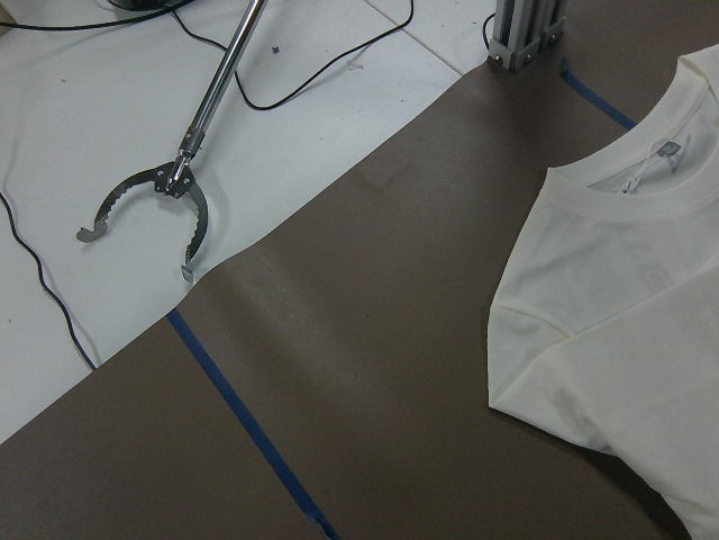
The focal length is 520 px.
Tell me which of the spot at (210, 492) and the spot at (453, 158) is more distant from the lens. spot at (453, 158)
I'm checking: the spot at (636, 352) further than 90cm from the camera? True or false? False
Could you estimate how far the spot at (399, 327) is from the camera in centimeters? 40.4
Checking: how far is the spot at (582, 487) from my camera right now in centimeters? 34.6
From where this photo was taken, how far away is the spot at (160, 451) in centimeters? 39.3
distance from camera to the spot at (352, 302) in centimeters? 41.7
